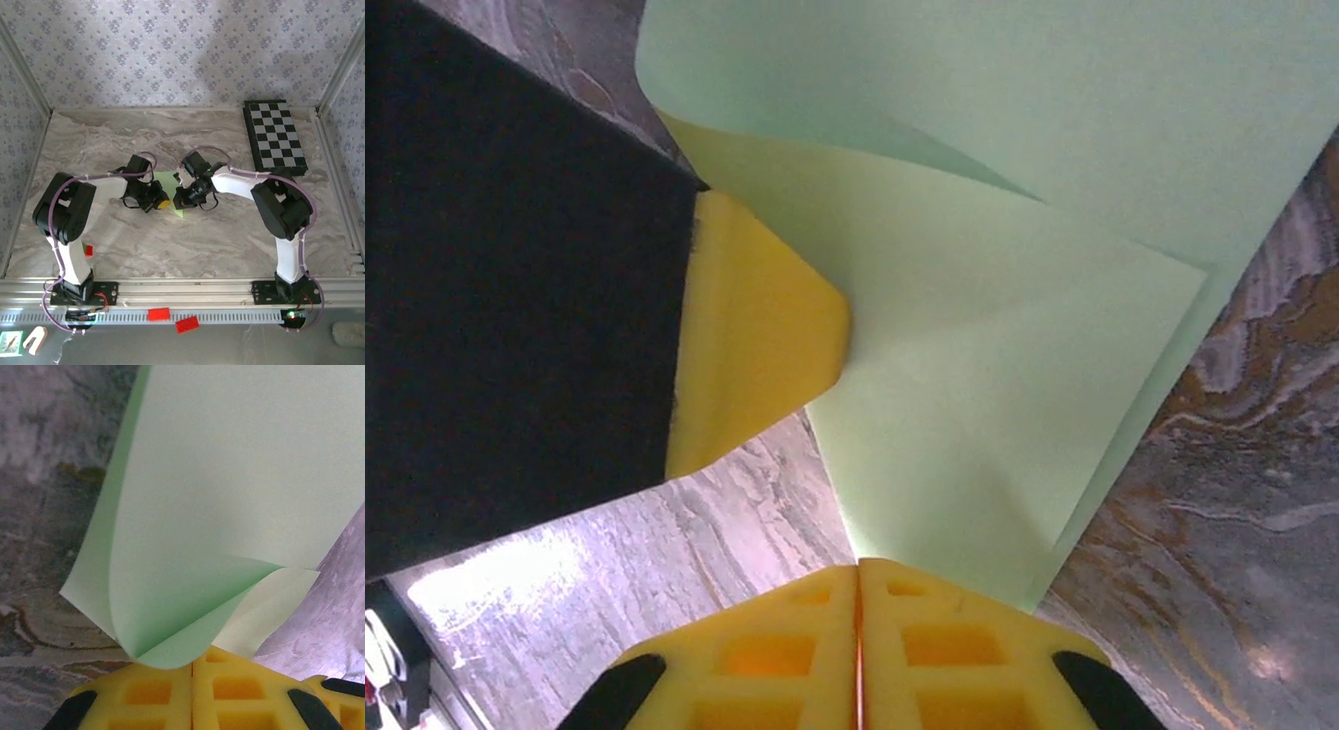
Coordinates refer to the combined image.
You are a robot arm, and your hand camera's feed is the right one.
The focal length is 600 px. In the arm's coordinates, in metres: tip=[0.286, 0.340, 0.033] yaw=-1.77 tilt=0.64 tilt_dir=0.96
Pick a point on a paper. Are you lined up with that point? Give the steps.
Paper: at (1005, 350)
Where the gripper would land, going straight down: (911, 545)
Gap right in the image ≈ 0.017 m
Gap up in the image ≈ 0.037 m
Image right, in the arm's axes = (cos(yaw), sin(yaw)) = (cos(-1.77), sin(-1.77)) = (-0.198, -0.980)
Image up, in the arm's axes = (-sin(yaw), cos(yaw)) = (0.980, -0.198)
Move = gap right · image right + gap up · image up = 0.017 · (-0.198, -0.980) + 0.037 · (0.980, -0.198) = (0.033, -0.024) m
New position = tip + move = (0.286, 0.340) + (0.033, -0.024) = (0.319, 0.316) m
Distance to move = √(0.033² + (-0.024)²) = 0.041 m
Lined up (within 0.02 m)? 0.041 ≥ 0.02, so no
